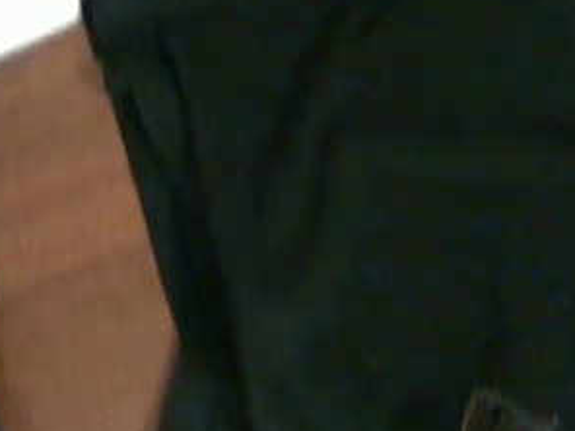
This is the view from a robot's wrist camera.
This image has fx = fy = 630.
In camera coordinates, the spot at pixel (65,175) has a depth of 15.0 inches.
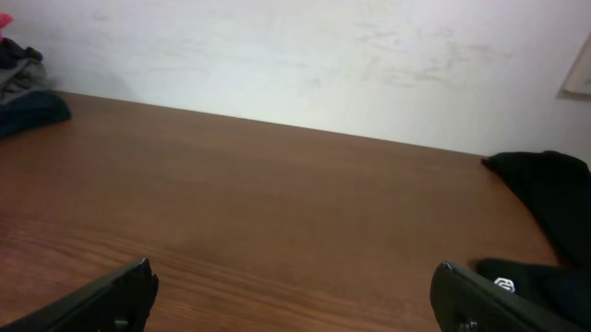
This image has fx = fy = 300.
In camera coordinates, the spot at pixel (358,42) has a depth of 20.9 inches.
